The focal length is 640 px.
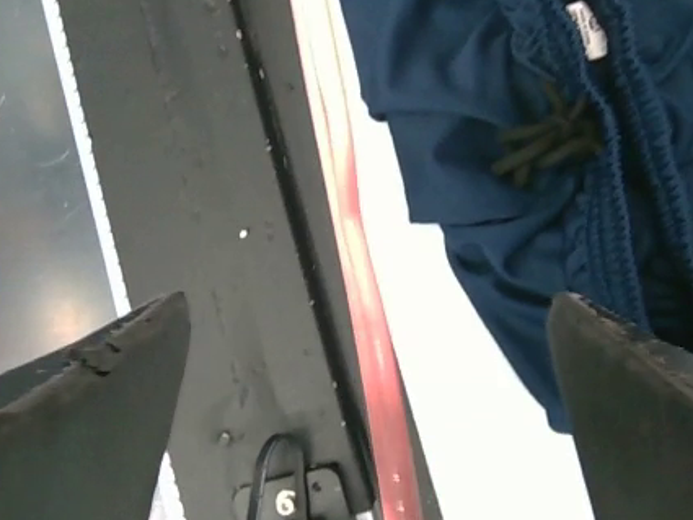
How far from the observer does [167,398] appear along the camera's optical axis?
0.443ft

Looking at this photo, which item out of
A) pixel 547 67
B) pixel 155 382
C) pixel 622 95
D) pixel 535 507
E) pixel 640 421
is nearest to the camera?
pixel 640 421

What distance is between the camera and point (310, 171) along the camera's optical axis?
40.6 cm

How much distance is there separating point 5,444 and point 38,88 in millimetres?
419

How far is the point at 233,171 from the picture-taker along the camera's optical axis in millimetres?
410

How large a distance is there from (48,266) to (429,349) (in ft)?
0.853

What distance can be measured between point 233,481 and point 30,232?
0.215m

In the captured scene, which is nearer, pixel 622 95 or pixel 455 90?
pixel 622 95

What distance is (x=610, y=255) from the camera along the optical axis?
304 mm

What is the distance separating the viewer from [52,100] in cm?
43.4

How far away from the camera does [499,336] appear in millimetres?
365

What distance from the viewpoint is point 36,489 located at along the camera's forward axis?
0.086 meters

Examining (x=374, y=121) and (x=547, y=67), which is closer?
(x=547, y=67)

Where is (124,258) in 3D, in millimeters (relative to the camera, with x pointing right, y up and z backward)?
(-144, 1, -423)

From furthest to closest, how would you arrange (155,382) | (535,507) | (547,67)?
(535,507), (547,67), (155,382)

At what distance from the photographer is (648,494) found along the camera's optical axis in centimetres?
9.8

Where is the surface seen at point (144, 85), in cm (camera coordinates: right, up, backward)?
(-13.3, 11.5, -42.1)

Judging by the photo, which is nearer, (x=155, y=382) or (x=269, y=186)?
(x=155, y=382)

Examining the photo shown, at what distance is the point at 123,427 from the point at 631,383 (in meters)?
0.086

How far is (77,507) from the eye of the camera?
3.85 inches

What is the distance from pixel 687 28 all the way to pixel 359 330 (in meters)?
0.250

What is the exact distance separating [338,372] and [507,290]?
0.386 ft

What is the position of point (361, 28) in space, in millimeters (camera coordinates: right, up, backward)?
(9, 139, -376)
